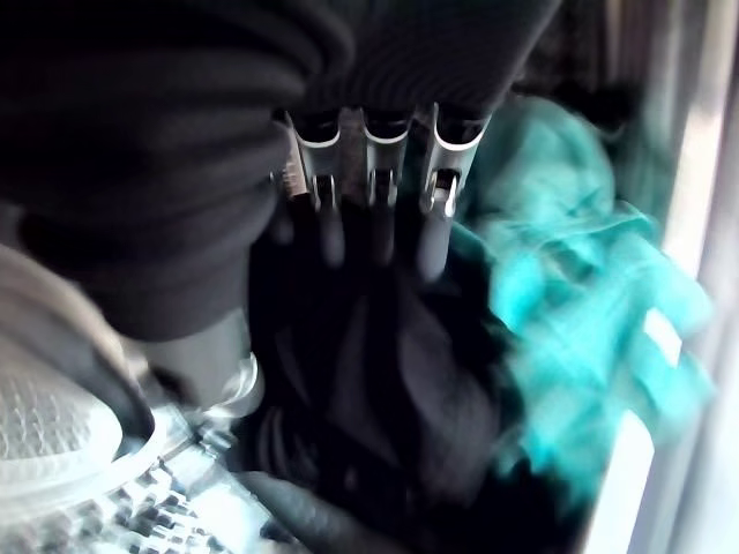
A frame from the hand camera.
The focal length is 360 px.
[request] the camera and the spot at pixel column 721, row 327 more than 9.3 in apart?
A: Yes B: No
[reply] B
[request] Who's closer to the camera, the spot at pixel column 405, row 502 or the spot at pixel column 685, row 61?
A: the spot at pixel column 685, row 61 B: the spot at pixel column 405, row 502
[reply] B
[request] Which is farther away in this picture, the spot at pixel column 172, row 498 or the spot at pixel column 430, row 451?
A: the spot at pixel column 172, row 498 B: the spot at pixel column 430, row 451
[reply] A
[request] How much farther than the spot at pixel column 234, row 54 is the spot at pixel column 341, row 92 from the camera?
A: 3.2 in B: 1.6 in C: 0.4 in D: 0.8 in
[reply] B
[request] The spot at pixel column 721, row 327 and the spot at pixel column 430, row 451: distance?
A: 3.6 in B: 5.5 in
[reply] A
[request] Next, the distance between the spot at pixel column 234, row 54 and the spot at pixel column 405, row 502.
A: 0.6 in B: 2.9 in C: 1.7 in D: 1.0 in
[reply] B
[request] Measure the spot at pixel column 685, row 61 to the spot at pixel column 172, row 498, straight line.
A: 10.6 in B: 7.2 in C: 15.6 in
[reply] A
